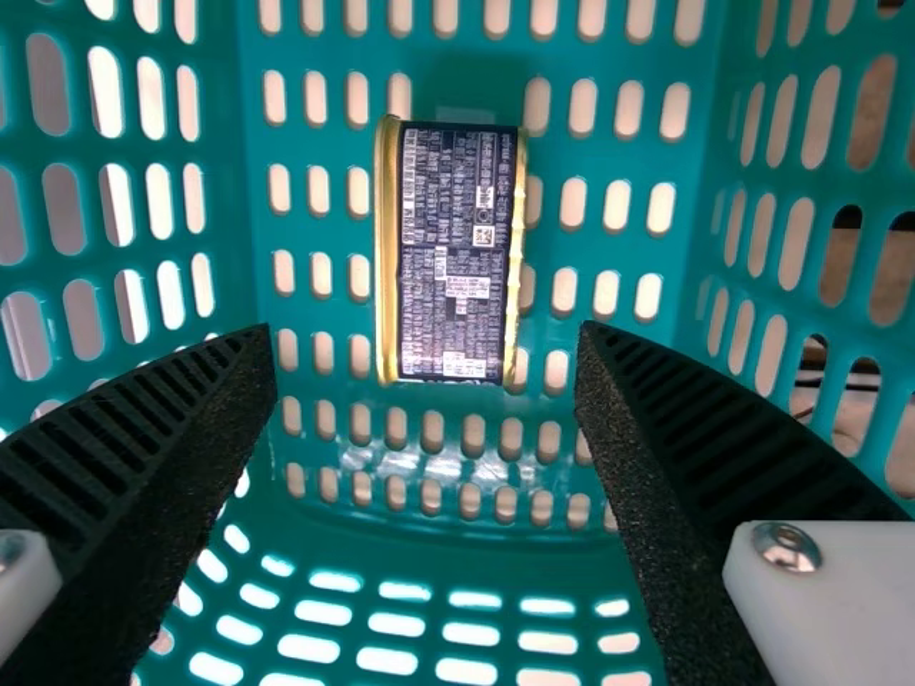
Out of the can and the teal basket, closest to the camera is the can.
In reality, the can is 2.0 inches wide.
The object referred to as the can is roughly 3.5 inches long.
